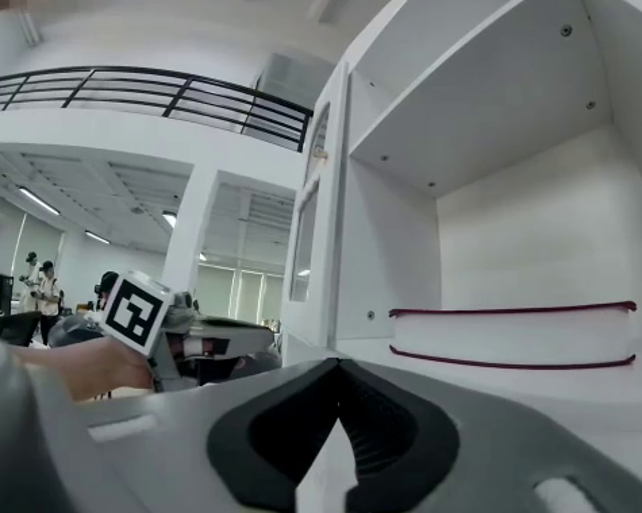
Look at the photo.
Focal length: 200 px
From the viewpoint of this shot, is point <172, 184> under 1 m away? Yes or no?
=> no
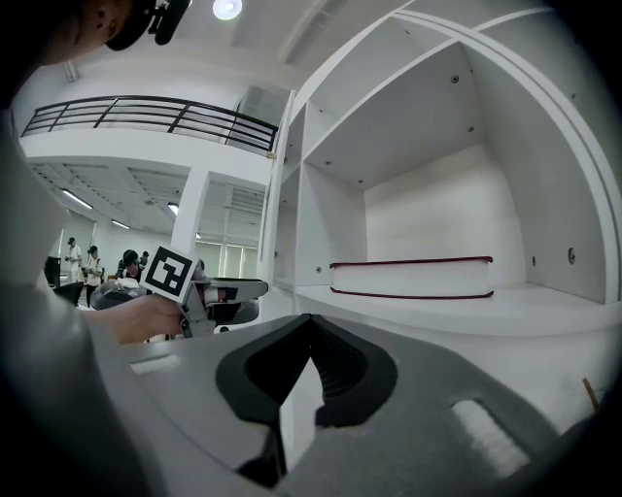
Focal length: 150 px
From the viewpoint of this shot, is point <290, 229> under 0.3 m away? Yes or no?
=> no
